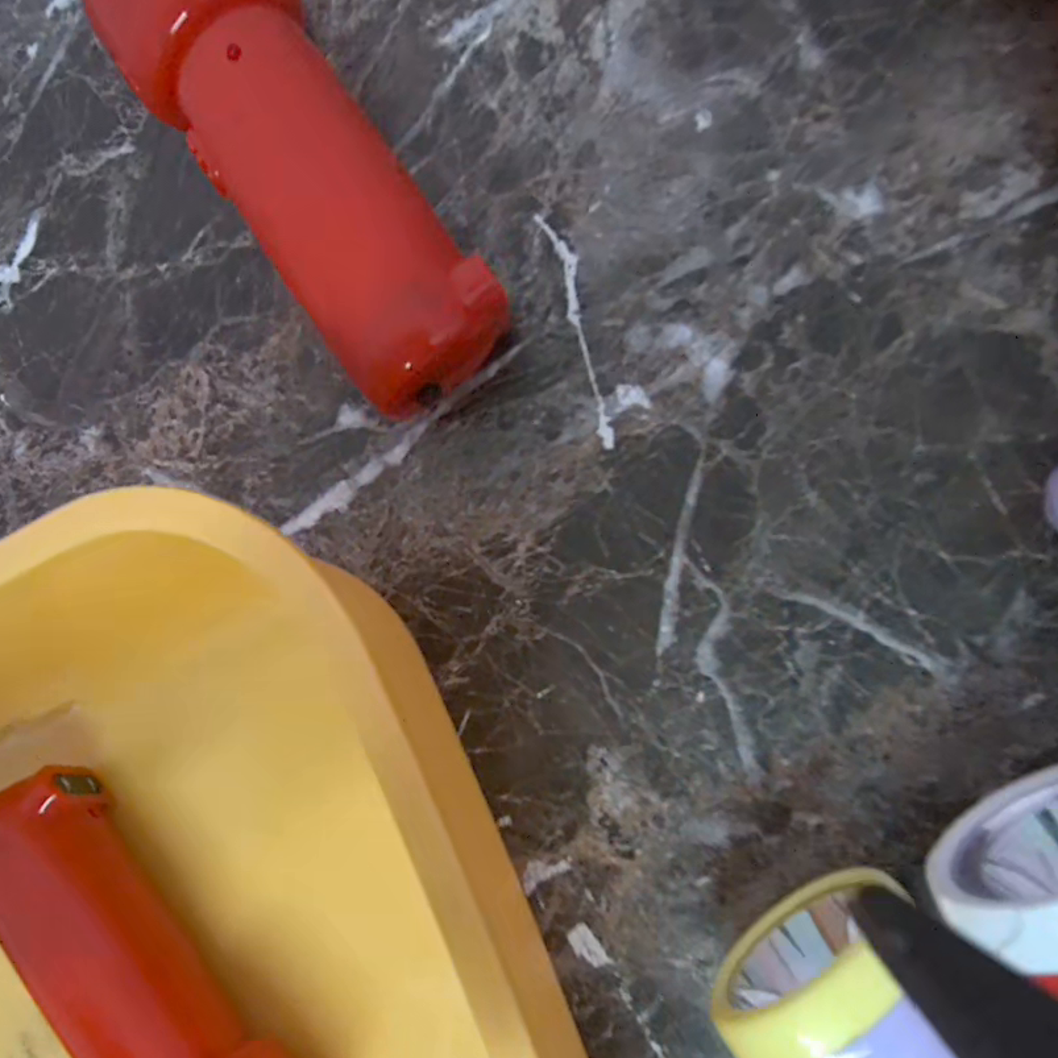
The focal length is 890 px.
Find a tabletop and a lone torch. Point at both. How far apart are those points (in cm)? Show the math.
Tabletop: at (625, 436), depth ≈ 21.3 cm
Lone torch: at (294, 132), depth ≈ 19.5 cm
Difference in the image plane ≈ 9.7 cm
Depth difference = 21.3 - 19.5 = 1.8 cm
Straight-line distance = sqrt(difference in the image plane^2 + depth difference^2) = sqrt(9.7^2 + 1.8^2) = 9.9 cm
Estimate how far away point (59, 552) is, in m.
0.168
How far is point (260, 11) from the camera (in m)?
0.202
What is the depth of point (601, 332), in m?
0.216
